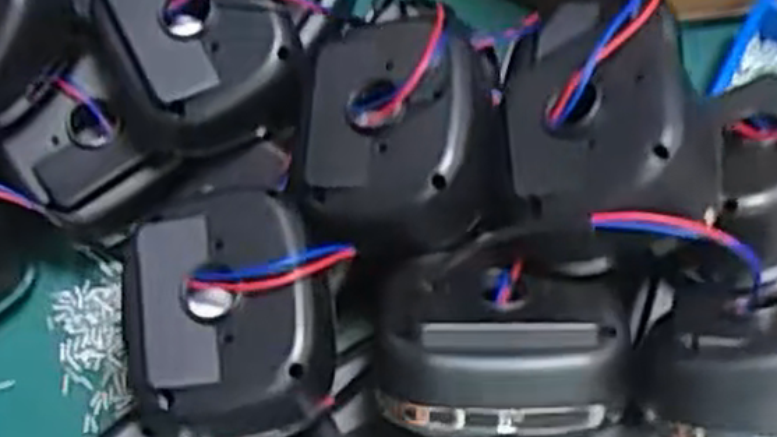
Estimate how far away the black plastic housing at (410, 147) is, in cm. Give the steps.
Opposite edges: (399, 18), (399, 254)
Actual span ≈ 11.9 cm
Span in pixels = 254 - 18 = 236 px
Focal length ≈ 1020 px
Distance = focal length × actual span / span in pixels = 1020 × 11.9 / 236 = 51.4 cm
